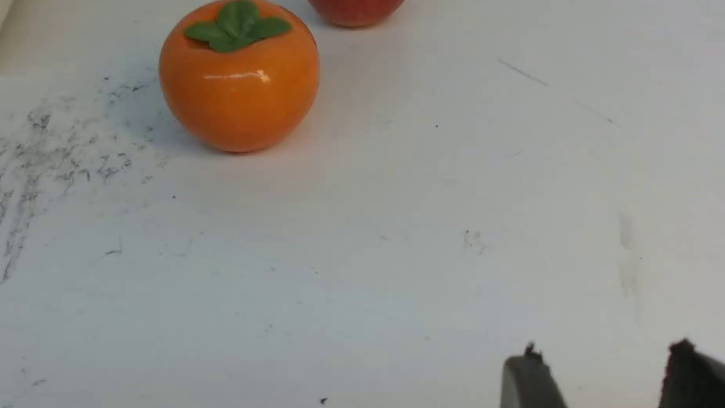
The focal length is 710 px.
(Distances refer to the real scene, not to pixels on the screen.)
spatial distance the spot at <422, 345> to the spot at <294, 26>: 18.2 cm.
the spot at <422, 345> z-depth: 28.1 cm.
farther of the spot at <486, 104> and the spot at <564, 321>: The spot at <486, 104>.
the spot at <225, 170> distance from lens: 37.2 cm.
the spot at <706, 228> depth: 33.2 cm.
the spot at <449, 386> distance from viewpoint: 26.6 cm.
